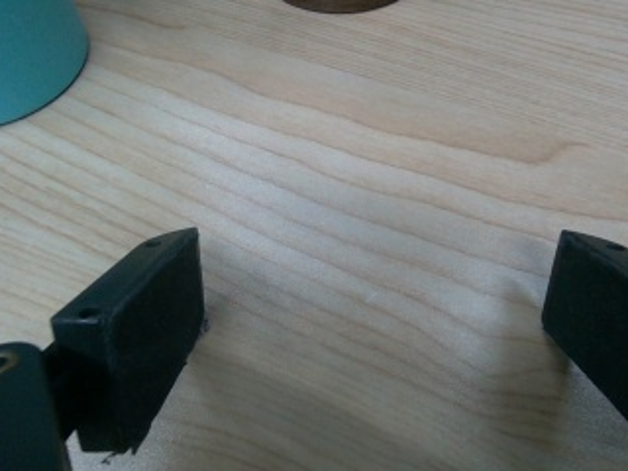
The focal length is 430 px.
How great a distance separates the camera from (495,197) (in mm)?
114

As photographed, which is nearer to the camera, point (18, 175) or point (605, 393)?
point (605, 393)

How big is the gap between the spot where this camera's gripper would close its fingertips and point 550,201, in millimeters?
53

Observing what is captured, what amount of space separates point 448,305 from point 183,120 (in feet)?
0.307

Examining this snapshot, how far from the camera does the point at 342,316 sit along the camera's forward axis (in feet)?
0.331

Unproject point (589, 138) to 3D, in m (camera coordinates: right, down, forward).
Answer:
(0.082, -0.029, 0.122)

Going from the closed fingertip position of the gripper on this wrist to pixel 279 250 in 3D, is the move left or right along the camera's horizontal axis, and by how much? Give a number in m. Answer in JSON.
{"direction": "left", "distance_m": 0.022}

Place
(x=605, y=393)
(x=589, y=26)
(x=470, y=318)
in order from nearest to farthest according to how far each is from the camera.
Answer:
(x=605, y=393) → (x=470, y=318) → (x=589, y=26)

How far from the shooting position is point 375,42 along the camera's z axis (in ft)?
0.474

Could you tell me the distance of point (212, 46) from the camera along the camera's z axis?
147 mm

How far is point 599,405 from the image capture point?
8.9cm

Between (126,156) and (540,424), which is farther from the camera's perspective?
(126,156)

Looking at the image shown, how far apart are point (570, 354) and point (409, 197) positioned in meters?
0.053

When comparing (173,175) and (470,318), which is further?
(173,175)

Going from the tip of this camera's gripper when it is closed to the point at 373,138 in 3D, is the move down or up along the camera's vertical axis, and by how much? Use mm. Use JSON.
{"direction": "up", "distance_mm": 35}

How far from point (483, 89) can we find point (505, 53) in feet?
0.063

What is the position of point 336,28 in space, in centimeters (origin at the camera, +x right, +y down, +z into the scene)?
(0.8, -7.3, 14.9)

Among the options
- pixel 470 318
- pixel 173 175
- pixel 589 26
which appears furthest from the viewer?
pixel 589 26

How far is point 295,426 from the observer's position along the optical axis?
90 millimetres

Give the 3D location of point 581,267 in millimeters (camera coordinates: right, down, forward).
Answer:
(50, 6, 77)

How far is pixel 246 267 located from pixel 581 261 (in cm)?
7.4

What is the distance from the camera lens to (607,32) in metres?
0.143

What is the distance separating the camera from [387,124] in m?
0.127

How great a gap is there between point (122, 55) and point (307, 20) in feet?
0.211

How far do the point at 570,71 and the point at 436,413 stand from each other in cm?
11.7

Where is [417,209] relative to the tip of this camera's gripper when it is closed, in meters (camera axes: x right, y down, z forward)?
(0.014, -0.014, 0.002)

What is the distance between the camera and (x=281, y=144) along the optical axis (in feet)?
0.412
